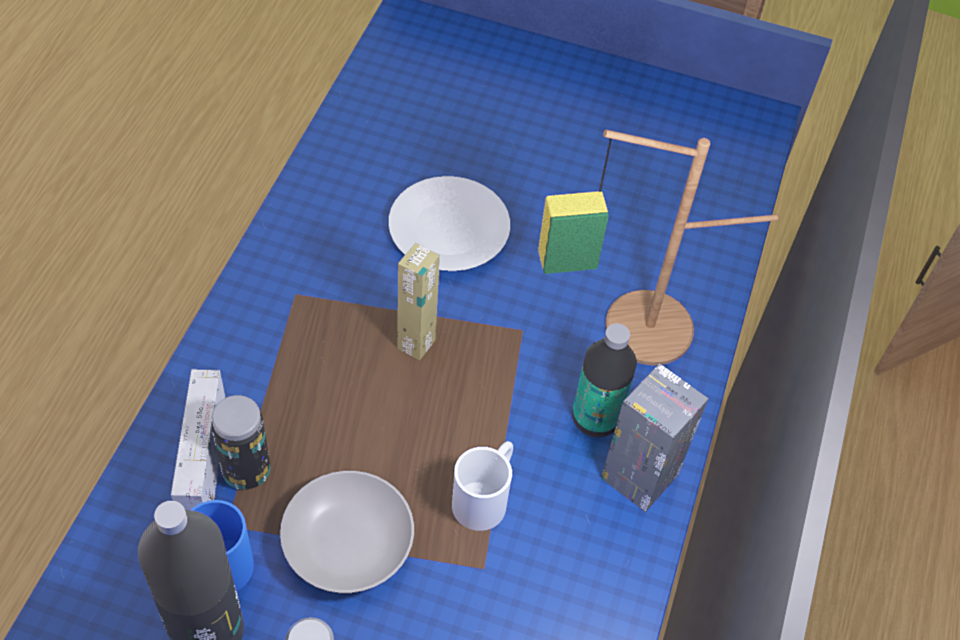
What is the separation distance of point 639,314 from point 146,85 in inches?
76.72

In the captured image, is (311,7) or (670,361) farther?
(311,7)

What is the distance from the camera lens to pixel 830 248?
66.84 inches

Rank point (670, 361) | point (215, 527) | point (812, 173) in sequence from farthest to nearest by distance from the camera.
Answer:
1. point (812, 173)
2. point (670, 361)
3. point (215, 527)

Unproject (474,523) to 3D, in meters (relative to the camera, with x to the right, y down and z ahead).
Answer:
(-0.007, 0.258, 1.584)

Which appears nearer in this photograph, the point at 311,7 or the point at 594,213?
the point at 594,213

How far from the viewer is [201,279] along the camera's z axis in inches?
115.40

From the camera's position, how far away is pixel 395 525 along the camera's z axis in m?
1.583

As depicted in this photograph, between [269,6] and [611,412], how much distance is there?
2.229 m

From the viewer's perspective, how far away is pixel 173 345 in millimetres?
2821

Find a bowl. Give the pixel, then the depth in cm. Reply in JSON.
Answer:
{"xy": [347, 531], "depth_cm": 158.4}

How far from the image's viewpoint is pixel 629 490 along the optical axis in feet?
5.317

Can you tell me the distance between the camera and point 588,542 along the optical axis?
160.0cm

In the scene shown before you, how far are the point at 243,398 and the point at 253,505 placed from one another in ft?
0.524

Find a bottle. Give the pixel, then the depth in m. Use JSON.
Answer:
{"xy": [190, 575], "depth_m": 1.287}

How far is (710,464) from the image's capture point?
2.697 metres

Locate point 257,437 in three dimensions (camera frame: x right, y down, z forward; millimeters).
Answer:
(-271, 143, 1525)

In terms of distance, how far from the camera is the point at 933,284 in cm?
260.0

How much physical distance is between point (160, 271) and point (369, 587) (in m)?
1.614
